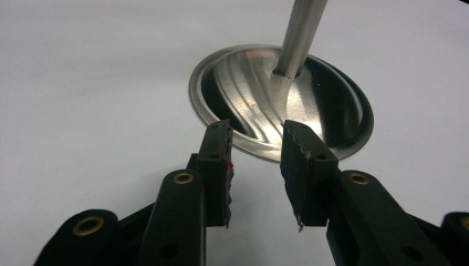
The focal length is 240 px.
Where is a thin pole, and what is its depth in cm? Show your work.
Position in the image: (293, 47)
Endpoints: (287, 32), (312, 40)
Span in pixels = √((312 - 287)² + (40 - 32)²) = 26 px
Real span ≈ 1.8 cm
Depth = focal length × real span / span in pixels = 240 × 1.8 / 26 = 16.6 cm
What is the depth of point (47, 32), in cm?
21.9
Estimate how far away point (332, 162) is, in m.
0.074
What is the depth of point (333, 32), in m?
0.294
